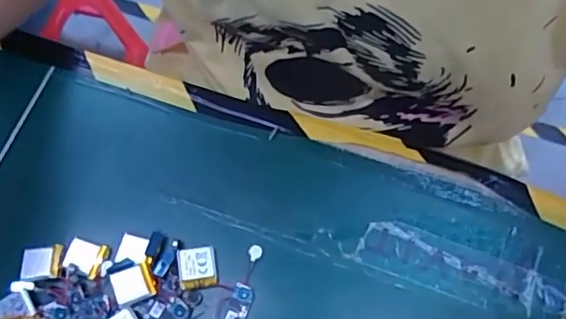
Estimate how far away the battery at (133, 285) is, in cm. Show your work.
Edge pixels: (113, 293), (154, 278)
True span ≈ 2.5 cm
Span in pixels = √((154 - 113)² + (293 - 278)²) = 44 px
Focal length ≈ 540 px
Distance = focal length × true span / span in pixels = 540 × 2.5 / 44 = 30.7 cm
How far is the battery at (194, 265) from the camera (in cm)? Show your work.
Edge pixels: (194, 247), (199, 288)
True span ≈ 2.4 cm
Span in pixels = √((199 - 194)² + (288 - 247)²) = 41 px
Distance = focal length × true span / span in pixels = 540 × 2.4 / 41 = 31.6 cm
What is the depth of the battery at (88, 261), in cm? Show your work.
Edge pixels: (70, 241), (107, 258)
True span ≈ 2.4 cm
Span in pixels = √((107 - 70)² + (258 - 241)²) = 41 px
Distance = focal length × true span / span in pixels = 540 × 2.4 / 41 = 31.6 cm
